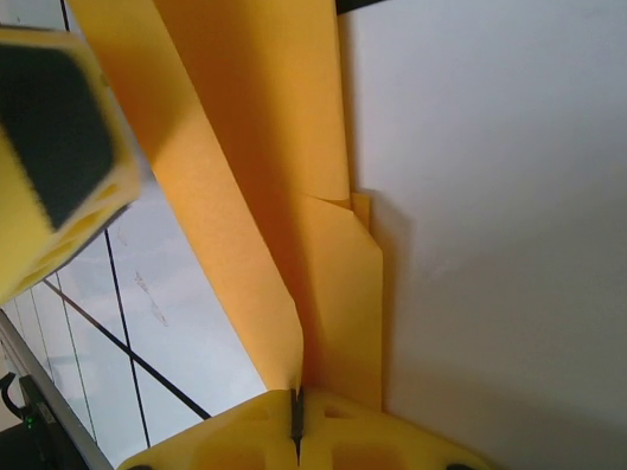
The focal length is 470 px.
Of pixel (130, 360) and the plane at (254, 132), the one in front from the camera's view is the plane at (254, 132).
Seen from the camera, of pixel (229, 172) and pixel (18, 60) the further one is pixel (229, 172).
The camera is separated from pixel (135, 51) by 3.2 inches.
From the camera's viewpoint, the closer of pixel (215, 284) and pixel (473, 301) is pixel (473, 301).
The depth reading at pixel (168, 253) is 5.2 inches.
